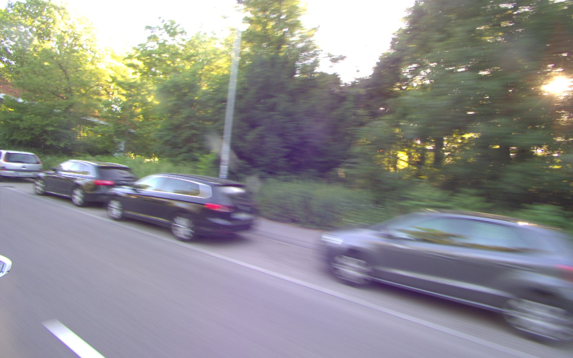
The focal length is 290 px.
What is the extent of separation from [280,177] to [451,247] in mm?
8249

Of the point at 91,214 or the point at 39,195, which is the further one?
the point at 39,195

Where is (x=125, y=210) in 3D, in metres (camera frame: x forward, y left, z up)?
(7.84, 4.33, -0.59)

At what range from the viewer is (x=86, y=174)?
9641mm

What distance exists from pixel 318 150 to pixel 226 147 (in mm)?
3830

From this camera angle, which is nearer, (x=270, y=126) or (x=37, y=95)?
(x=270, y=126)

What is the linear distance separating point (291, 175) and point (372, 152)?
3.44 m

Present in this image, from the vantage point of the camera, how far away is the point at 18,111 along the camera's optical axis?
2172 centimetres

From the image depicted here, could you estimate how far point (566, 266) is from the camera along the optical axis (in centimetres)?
360

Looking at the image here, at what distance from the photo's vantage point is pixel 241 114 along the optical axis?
1327 centimetres

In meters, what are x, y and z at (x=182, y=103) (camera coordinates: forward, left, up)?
(16.18, 5.77, 4.39)

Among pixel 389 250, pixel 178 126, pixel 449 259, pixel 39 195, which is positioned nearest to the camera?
pixel 449 259

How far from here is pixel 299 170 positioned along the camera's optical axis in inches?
522

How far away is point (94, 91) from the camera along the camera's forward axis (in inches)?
984

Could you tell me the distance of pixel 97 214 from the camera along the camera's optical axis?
8809 mm

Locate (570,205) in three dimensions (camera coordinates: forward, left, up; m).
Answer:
(14.59, -14.01, -0.90)

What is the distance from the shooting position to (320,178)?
13349 millimetres

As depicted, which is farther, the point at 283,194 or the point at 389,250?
the point at 283,194

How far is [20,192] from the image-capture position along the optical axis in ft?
36.8

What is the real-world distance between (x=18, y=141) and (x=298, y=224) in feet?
83.4

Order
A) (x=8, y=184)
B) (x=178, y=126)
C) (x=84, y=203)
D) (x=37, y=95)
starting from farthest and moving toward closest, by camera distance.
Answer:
(x=37, y=95) → (x=178, y=126) → (x=8, y=184) → (x=84, y=203)

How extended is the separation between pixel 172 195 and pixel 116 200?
223 cm

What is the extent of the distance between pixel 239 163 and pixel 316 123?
427cm
